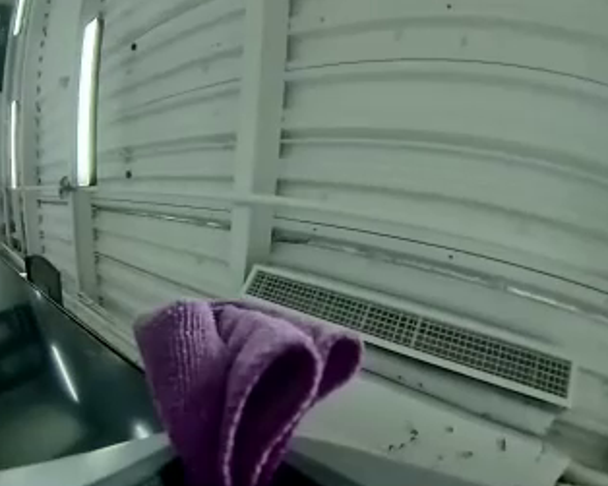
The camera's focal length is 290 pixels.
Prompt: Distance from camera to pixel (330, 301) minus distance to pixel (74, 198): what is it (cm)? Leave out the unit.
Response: -101

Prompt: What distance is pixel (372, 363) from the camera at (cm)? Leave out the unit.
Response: 103

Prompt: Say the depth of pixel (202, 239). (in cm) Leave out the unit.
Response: 173

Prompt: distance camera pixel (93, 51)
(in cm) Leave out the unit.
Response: 148

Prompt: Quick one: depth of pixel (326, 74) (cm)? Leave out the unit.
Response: 130

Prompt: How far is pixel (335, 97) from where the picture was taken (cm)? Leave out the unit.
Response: 130

